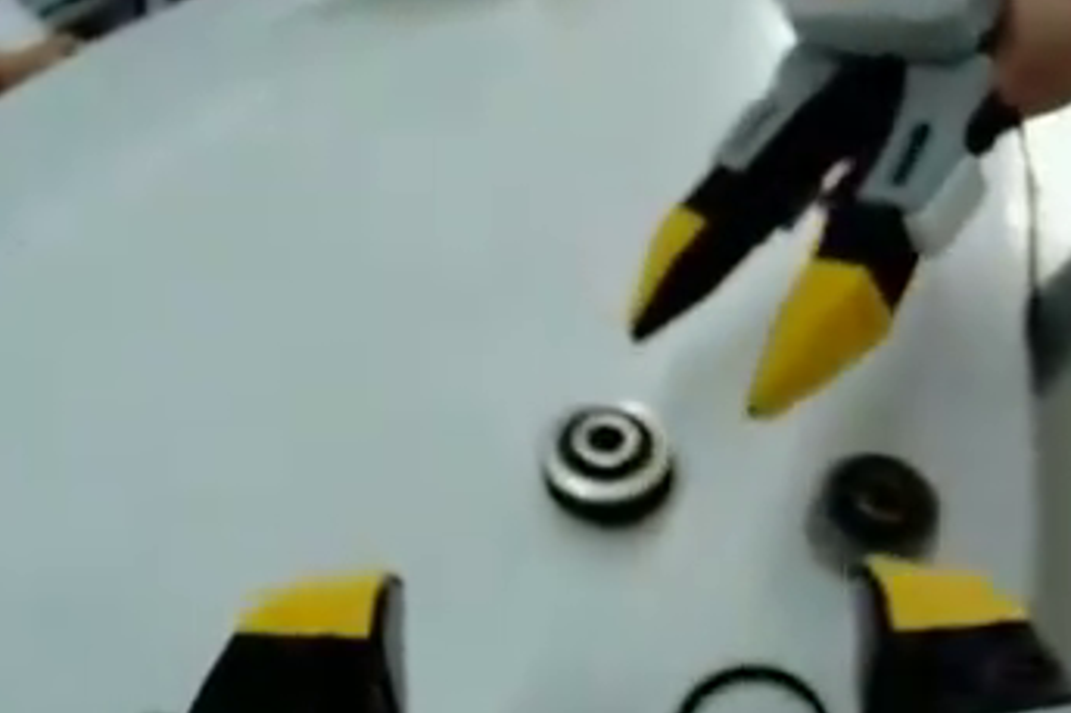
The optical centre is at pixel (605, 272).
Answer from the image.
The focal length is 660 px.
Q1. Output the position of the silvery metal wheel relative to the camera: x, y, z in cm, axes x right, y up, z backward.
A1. (-0.2, -5.9, -19.5)

